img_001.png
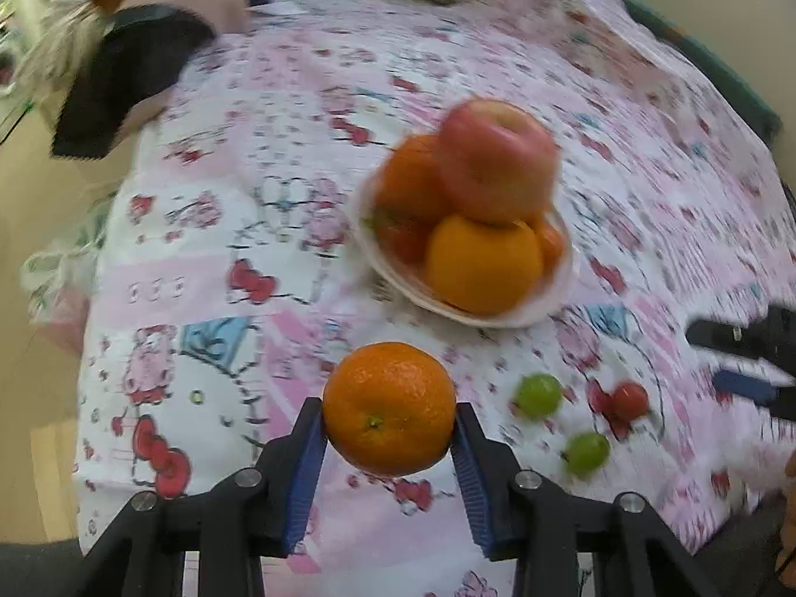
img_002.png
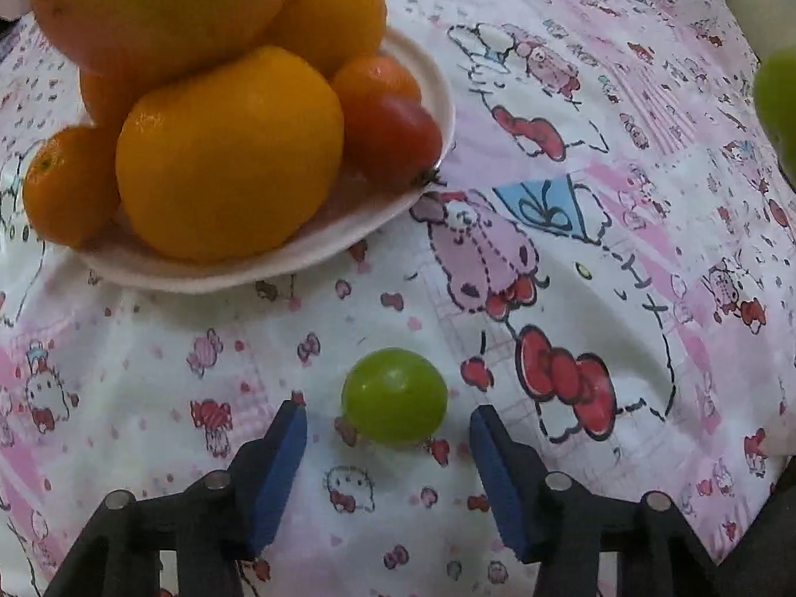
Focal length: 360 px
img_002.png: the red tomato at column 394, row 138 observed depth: 10.6 centimetres
